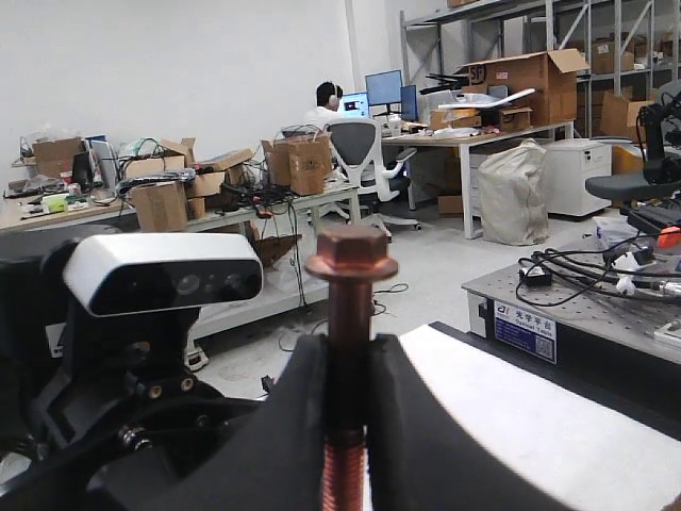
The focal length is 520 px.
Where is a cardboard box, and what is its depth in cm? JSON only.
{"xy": [547, 71], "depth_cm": 402.6}
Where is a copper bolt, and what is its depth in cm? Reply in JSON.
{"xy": [351, 260], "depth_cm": 10.0}
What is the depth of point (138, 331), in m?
0.215
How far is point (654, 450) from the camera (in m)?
0.558
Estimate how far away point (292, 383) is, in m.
0.092
